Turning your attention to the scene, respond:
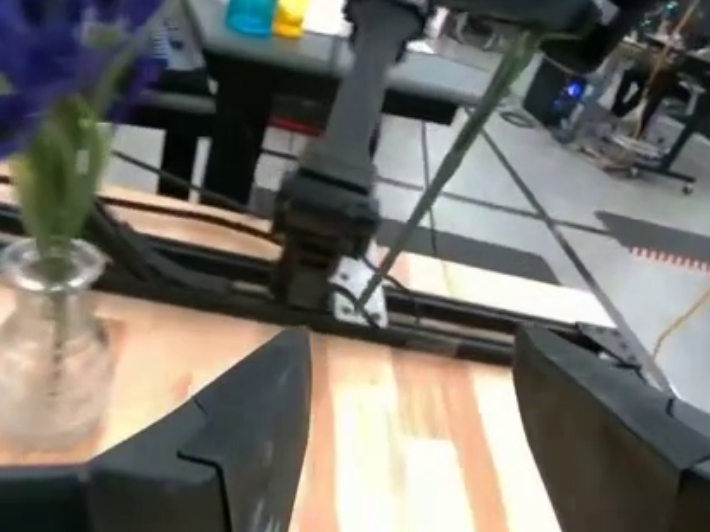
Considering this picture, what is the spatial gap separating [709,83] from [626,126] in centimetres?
66.5

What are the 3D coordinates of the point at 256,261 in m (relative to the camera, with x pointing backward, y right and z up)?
(-0.566, -0.099, 0.005)

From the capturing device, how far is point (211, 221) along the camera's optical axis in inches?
24.52

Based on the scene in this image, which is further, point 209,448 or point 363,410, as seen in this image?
point 363,410

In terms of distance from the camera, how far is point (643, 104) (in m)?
4.501

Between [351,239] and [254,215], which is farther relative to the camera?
[254,215]

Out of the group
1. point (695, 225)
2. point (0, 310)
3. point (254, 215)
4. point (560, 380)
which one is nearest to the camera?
point (560, 380)

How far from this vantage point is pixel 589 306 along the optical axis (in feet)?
2.356

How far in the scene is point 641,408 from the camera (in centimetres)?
7.0

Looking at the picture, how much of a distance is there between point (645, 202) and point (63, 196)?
4481 millimetres

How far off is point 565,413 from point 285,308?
45.1 centimetres

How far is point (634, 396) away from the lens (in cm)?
7.4

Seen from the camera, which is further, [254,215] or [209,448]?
[254,215]

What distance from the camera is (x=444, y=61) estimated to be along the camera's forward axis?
987 millimetres

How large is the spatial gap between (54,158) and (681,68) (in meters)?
5.111

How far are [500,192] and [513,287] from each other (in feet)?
9.555

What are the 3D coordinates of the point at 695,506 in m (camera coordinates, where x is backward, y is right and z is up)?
(-0.055, 0.034, -0.024)

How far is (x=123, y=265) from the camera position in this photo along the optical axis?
1.568ft

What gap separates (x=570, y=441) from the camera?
0.265ft

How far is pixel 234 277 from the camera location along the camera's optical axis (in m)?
0.550

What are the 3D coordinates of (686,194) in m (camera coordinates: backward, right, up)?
(-4.586, 2.783, 0.602)

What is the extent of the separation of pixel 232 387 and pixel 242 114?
2.427 feet

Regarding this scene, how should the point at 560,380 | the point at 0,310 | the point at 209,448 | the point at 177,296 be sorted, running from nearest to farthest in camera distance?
the point at 209,448 < the point at 560,380 < the point at 0,310 < the point at 177,296
